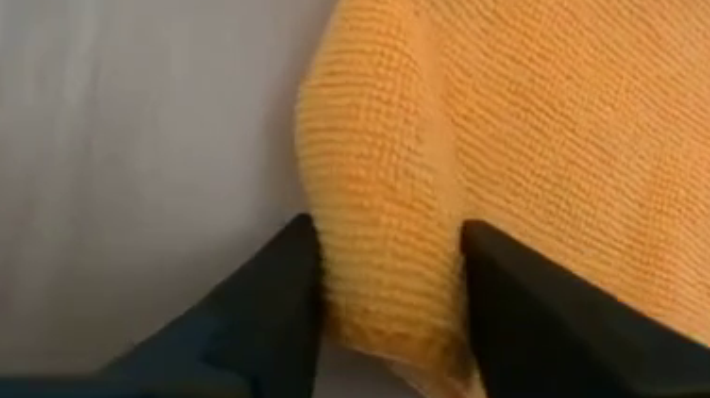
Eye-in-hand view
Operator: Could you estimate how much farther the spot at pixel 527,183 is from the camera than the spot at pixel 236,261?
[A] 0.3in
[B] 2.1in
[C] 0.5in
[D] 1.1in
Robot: D
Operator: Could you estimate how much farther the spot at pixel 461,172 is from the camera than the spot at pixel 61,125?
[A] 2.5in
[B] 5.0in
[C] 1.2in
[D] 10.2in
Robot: C
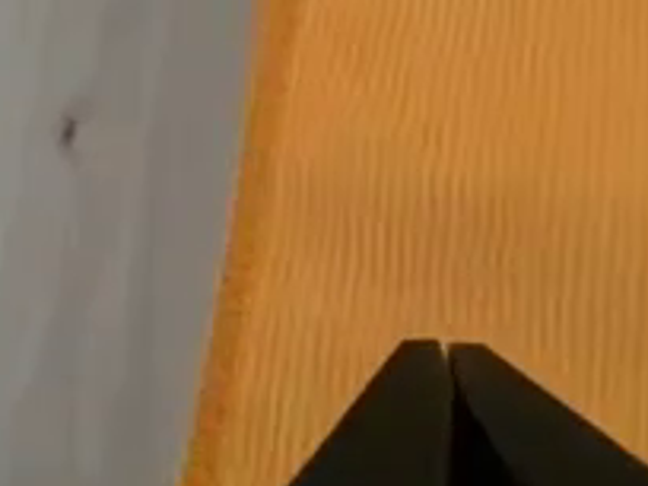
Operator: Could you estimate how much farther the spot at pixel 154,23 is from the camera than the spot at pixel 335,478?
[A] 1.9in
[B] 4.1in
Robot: B
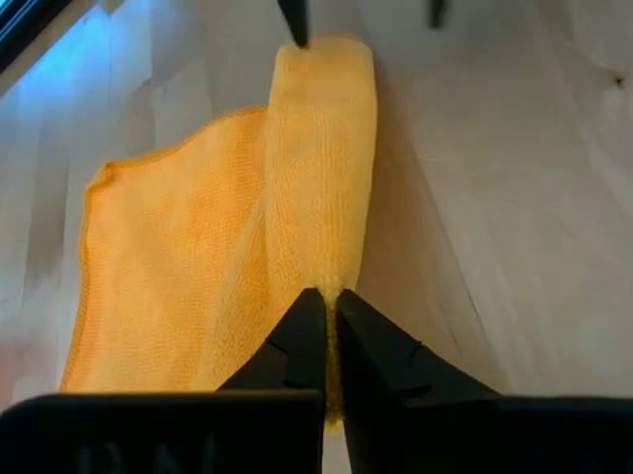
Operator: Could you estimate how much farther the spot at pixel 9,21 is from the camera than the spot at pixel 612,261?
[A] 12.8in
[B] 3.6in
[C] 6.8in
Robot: A
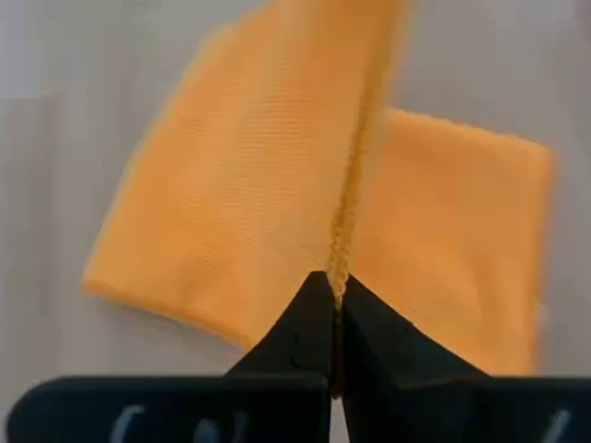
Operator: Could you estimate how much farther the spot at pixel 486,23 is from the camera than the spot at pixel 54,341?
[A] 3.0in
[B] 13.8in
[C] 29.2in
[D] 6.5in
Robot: A
